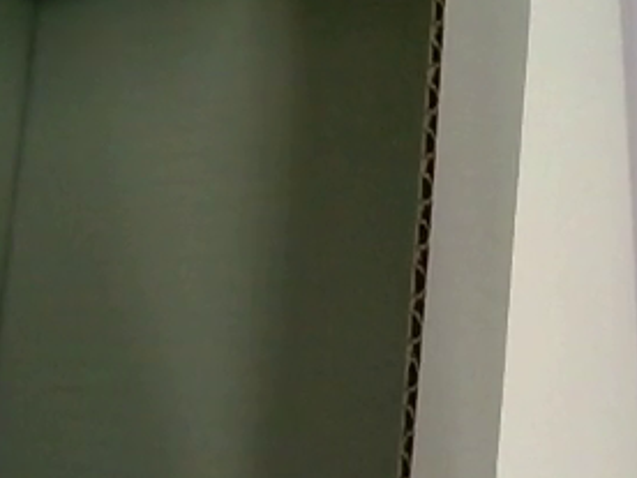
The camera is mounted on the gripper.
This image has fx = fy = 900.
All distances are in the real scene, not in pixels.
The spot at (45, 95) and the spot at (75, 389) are six centimetres apart.
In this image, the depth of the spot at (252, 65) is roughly sixteen centimetres.
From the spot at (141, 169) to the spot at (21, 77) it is three centimetres.
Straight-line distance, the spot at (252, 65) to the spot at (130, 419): seven centimetres.
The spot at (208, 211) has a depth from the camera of sixteen centimetres.
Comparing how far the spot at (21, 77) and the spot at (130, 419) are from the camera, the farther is the spot at (21, 77).
